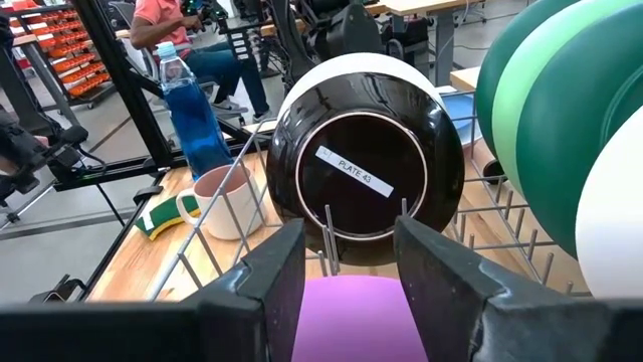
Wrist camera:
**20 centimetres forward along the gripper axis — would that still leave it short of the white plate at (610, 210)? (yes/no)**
No

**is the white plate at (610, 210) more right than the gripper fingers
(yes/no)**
Yes

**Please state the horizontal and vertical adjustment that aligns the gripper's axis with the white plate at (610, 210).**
18.3 centimetres to the right and 4.0 centimetres down

